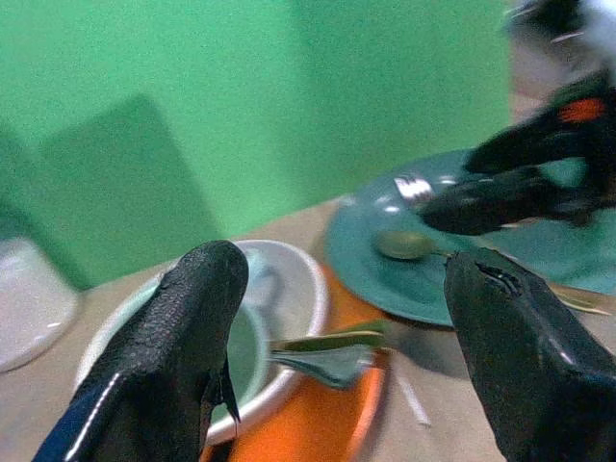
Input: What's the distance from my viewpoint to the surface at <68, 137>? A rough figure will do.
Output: 37cm
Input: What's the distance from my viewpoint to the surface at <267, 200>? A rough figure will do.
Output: 44cm
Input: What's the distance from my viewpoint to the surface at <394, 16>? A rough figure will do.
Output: 37cm
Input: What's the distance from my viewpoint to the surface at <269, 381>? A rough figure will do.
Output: 20cm
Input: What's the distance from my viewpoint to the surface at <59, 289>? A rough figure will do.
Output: 39cm
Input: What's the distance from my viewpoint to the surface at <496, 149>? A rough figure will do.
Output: 24cm
